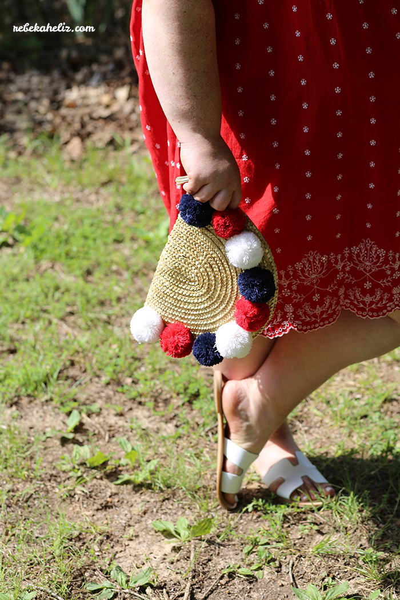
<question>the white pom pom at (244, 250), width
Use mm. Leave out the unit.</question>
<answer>58</answer>
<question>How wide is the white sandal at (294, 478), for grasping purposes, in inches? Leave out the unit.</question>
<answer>4.1</answer>
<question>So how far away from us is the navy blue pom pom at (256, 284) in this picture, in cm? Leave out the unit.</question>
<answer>122.3</answer>
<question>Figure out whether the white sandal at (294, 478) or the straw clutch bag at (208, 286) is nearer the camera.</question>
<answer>straw clutch bag</answer>
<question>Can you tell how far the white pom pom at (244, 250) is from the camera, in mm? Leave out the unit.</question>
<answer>1217</answer>
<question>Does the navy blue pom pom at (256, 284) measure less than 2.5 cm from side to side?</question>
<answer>no</answer>
